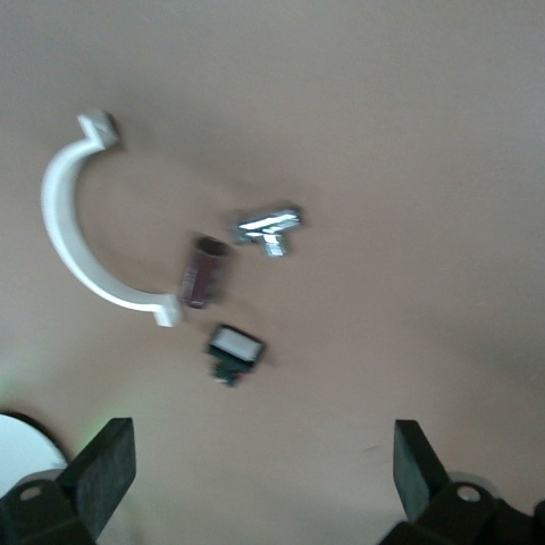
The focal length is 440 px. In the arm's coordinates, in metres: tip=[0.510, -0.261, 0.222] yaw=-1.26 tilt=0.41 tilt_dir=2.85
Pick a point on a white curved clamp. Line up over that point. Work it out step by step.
White curved clamp: at (63, 170)
Going straight down, the gripper lands at: (343, 241)
Gap right in the image ≈ -0.245 m
Gap up in the image ≈ 0.055 m
Image right, in the arm's axes = (cos(yaw), sin(yaw)) = (cos(-1.26), sin(-1.26)) = (0.306, -0.952)
Image up, in the arm's axes = (-sin(yaw), cos(yaw)) = (0.952, 0.306)
Move = gap right × image right + gap up × image up = -0.245 × (0.306, -0.952) + 0.055 × (0.952, 0.306) = (-0.023, 0.250) m
Goal = tip + move = (0.510, -0.261) + (-0.023, 0.250) = (0.487, -0.011) m
Distance to move = √((-0.023)² + 0.250²) = 0.251 m
Already lined up (within 0.02 m)? 0.251 ≥ 0.02, so no
